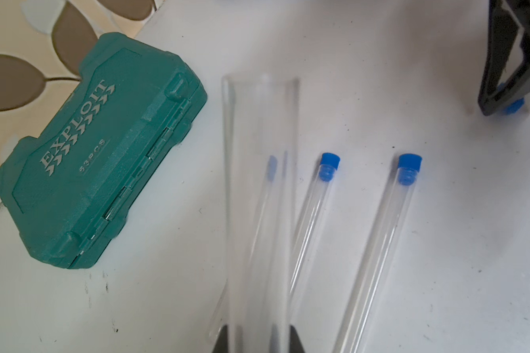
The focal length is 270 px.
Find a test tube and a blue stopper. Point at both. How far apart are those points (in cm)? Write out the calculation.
Test tube: pixel (382, 241), depth ≈ 20.0 cm
Blue stopper: pixel (329, 159), depth ≈ 22.8 cm
Difference in the image plane ≈ 6.9 cm
Depth difference = 22.8 - 20.0 = 2.8 cm
Distance = sqrt(difference in the image plane^2 + depth difference^2) = sqrt(6.9^2 + 2.8^2) = 7.4 cm
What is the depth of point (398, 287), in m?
0.19
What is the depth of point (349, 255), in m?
0.20
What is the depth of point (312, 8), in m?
0.31
